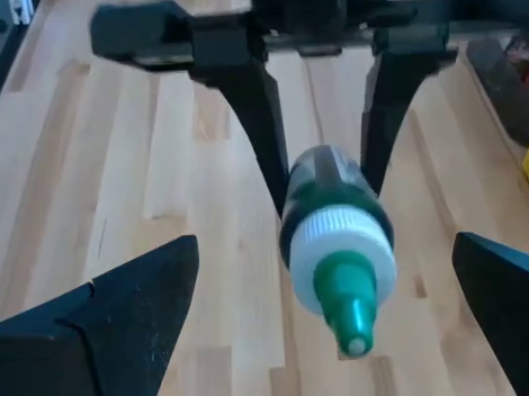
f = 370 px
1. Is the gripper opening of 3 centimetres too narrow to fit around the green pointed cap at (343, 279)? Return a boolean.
False
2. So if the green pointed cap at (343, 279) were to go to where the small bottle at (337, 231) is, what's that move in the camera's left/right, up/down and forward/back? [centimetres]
Left by 0.1 centimetres, up by 1.0 centimetres, forward by 0.8 centimetres
